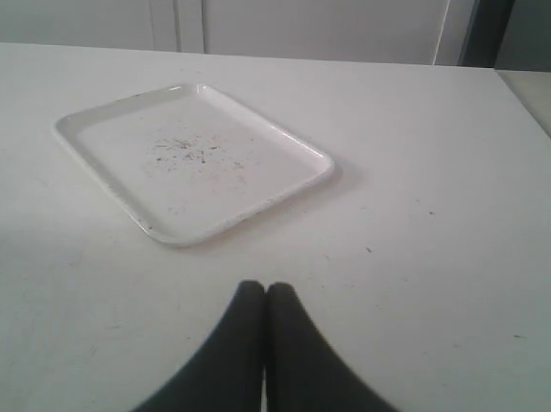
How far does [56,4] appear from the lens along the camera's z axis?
1.006m

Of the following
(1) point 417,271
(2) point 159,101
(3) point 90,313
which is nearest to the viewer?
(3) point 90,313

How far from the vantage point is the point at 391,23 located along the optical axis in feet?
3.347

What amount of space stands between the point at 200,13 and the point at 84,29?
25.4 centimetres

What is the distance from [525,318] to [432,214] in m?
0.114

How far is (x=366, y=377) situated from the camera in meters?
0.282

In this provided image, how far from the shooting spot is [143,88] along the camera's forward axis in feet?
1.949

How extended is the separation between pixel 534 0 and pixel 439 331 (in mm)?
886

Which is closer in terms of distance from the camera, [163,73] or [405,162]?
[405,162]

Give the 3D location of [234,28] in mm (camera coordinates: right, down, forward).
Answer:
(-91, -398, 1049)

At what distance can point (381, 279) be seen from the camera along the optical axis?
34.5 cm

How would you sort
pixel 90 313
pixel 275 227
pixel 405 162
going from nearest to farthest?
pixel 90 313 < pixel 275 227 < pixel 405 162

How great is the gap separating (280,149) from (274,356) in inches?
15.80

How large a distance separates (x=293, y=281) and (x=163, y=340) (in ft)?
0.321

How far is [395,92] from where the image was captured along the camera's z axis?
60.6 centimetres

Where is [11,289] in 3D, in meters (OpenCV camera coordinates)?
(-0.181, 0.057, 0.325)

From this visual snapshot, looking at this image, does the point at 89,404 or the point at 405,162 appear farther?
the point at 405,162

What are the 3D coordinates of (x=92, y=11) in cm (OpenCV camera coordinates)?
(-39.2, -41.7, 100.3)

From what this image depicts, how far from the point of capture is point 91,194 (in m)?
0.413

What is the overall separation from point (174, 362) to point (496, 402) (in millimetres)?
185

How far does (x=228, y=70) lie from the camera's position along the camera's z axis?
65.1 centimetres

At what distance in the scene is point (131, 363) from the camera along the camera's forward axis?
0.929 ft

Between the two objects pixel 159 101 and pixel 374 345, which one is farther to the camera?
pixel 159 101
